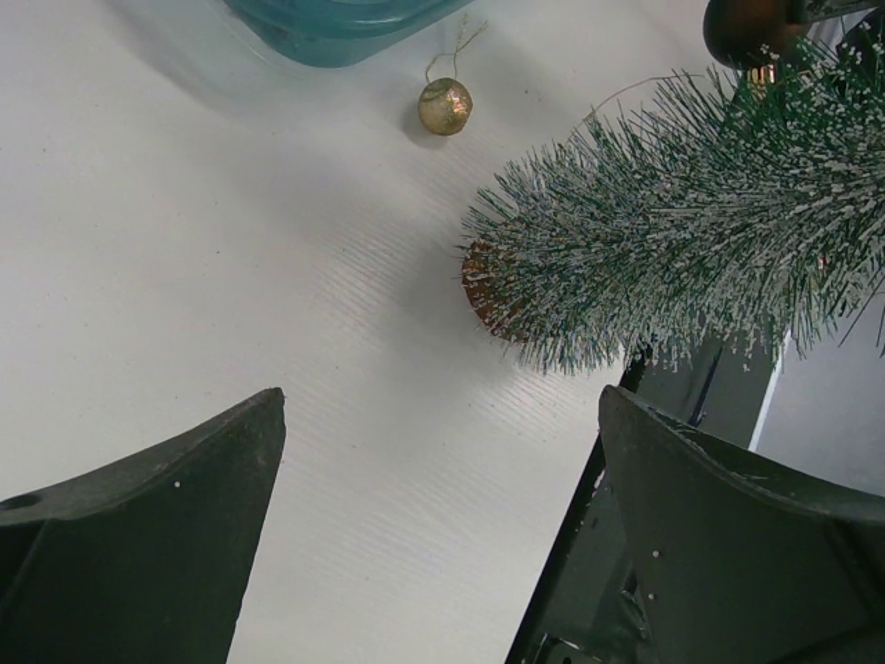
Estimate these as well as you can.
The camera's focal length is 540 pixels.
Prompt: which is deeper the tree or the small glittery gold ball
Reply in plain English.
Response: The small glittery gold ball.

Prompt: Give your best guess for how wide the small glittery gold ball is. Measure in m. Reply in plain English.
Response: Approximately 0.035 m.

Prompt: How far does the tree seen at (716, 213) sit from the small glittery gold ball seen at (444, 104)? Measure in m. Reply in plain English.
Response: They're about 0.223 m apart.

